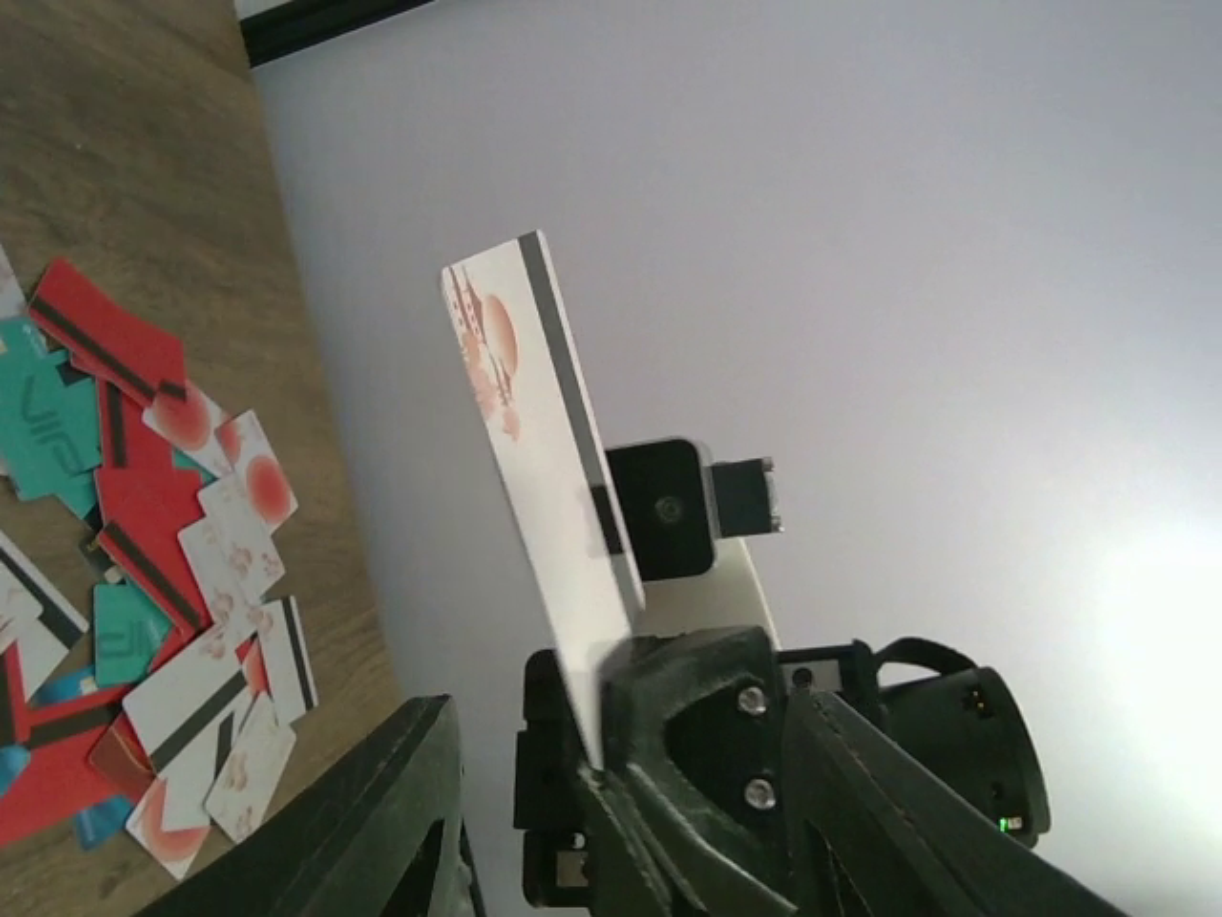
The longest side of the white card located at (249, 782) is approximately 74 millimeters.
